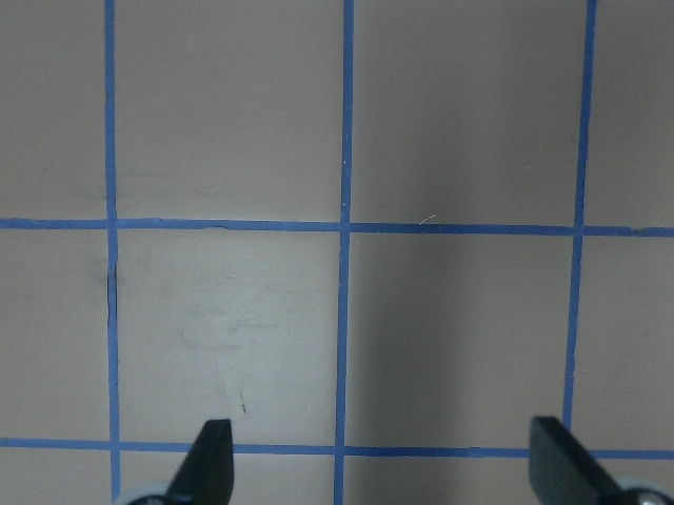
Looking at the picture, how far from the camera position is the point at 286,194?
50.2 cm

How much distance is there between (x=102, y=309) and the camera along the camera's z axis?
1.676ft

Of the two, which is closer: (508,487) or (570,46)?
(570,46)

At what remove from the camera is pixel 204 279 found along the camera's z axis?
1.668 ft

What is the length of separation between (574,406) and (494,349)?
0.106 metres

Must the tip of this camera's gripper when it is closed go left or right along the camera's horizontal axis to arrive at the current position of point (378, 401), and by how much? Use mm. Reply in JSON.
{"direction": "right", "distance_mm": 27}

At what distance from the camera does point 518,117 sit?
495mm

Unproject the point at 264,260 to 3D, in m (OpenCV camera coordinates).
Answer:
(-0.080, 0.009, 0.507)

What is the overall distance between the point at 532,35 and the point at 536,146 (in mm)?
111

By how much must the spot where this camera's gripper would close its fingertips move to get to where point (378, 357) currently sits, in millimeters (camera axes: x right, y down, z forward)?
(27, 53, 353)

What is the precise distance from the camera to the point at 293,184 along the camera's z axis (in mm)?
501

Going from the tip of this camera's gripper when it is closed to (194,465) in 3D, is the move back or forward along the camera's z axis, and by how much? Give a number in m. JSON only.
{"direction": "back", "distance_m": 0.042}

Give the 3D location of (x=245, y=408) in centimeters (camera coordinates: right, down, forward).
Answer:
(-10.2, 16.7, 51.8)

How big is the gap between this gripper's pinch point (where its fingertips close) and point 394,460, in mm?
400

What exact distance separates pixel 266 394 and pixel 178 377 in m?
0.095

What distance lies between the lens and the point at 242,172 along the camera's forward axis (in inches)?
19.69

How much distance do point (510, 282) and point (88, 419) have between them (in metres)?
0.469

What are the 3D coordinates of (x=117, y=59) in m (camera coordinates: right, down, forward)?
(-0.227, -0.195, 0.492)

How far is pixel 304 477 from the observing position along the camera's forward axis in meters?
0.523

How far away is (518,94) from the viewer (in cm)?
49.3

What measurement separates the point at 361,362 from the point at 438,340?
8.4 centimetres

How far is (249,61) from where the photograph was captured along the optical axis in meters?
0.492

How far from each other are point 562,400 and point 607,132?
283 mm
